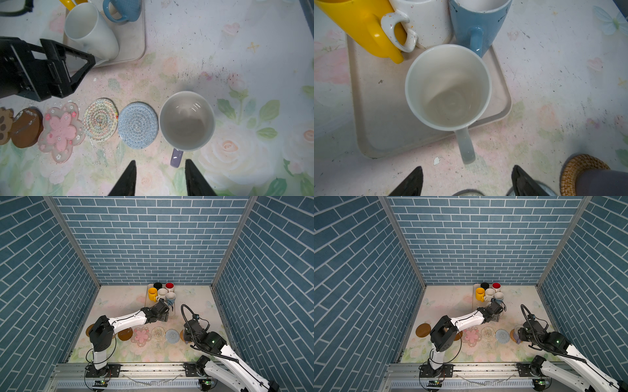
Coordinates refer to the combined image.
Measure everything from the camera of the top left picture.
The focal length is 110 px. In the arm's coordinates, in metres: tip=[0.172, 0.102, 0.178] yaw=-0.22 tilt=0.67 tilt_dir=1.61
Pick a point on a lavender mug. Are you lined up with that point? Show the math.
Lavender mug: pixel (187, 120)
Spot straight below the gripper: (169, 145)
Offset right in the picture ≈ 0.034 m
Offset up in the picture ≈ 0.039 m
Picture right, in the arm's axes = (cos(yaw), sin(yaw)) = (cos(-0.22), sin(-0.22)) = (0.976, -0.218)
Picture up, in the arm's axes = (-sin(yaw), cos(yaw)) = (0.218, 0.976)
Move = offset right × picture right + offset up × picture up = 0.034 × (0.976, -0.218) + 0.039 × (0.218, 0.976) = (0.042, 0.031) m
Target = tip + move = (0.172, 0.102) + (0.042, 0.031) = (0.214, 0.133) m
Distance to move = √(0.042² + 0.031²) = 0.052 m
Lined up (within 0.02 m)? 0.052 ≥ 0.02, so no
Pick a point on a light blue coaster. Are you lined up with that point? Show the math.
Light blue coaster: pixel (138, 125)
Spot straight below the gripper: (169, 145)
Offset right in the picture ≈ -0.086 m
Offset up in the picture ≈ 0.030 m
Picture right, in the arm's axes = (cos(yaw), sin(yaw)) = (cos(-0.22), sin(-0.22)) = (0.976, -0.218)
Picture up, in the arm's axes = (-sin(yaw), cos(yaw)) = (0.218, 0.976)
Move = offset right × picture right + offset up × picture up = -0.086 × (0.976, -0.218) + 0.030 × (0.218, 0.976) = (-0.077, 0.048) m
Target = tip + move = (0.172, 0.102) + (-0.077, 0.048) = (0.095, 0.150) m
Distance to move = √((-0.077)² + 0.048²) = 0.091 m
Lined up (within 0.02 m)? 0.091 ≥ 0.02, so no
